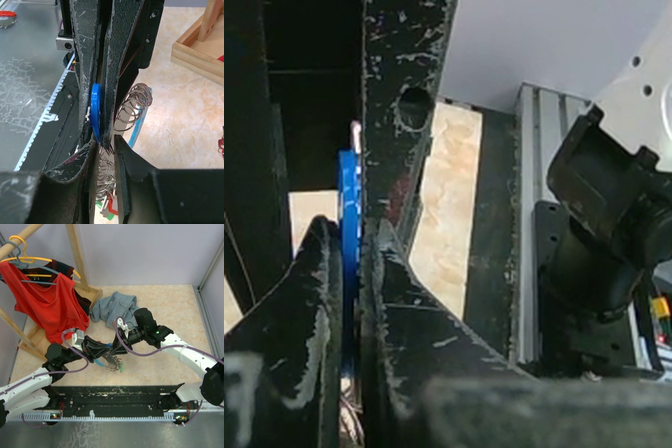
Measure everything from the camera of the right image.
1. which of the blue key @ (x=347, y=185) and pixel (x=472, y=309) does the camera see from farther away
Pixel (x=472, y=309).
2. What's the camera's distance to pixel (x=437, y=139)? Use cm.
68.8 centimetres.
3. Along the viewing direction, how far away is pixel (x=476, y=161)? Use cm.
68.0 centimetres.
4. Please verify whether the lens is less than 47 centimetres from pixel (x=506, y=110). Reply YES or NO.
NO.
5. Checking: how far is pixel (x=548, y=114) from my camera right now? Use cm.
77.8 centimetres.
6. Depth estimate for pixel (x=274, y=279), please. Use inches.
6.2 inches.
